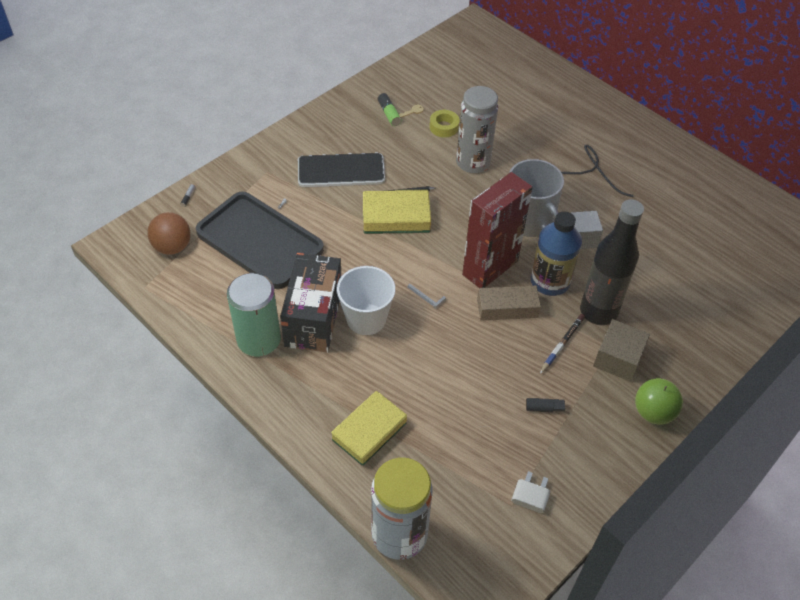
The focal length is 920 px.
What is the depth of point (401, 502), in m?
1.06
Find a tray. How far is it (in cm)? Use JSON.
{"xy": [257, 237], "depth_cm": 149.3}
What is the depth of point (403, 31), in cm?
322.7
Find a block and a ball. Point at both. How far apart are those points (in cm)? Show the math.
Block: pixel (588, 228), depth ≈ 146.8 cm
Ball: pixel (168, 233), depth ≈ 142.1 cm
Difference in the image plane ≈ 65.9 cm
Depth difference = 146.8 - 142.1 = 4.7 cm
Total distance = √(difference in the image plane² + depth difference²) = √(65.9² + 4.7²) = 66.1 cm
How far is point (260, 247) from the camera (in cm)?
148.0
